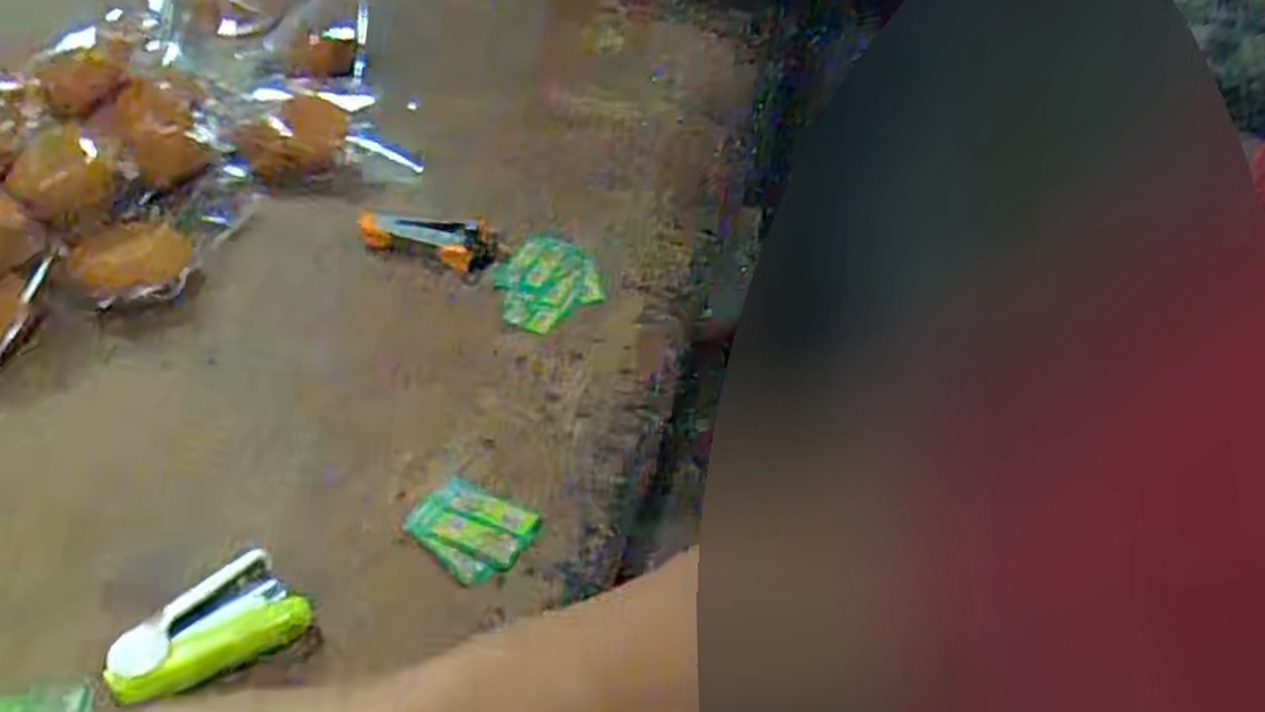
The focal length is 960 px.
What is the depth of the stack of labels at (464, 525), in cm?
50.9
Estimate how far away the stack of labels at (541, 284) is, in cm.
67.4
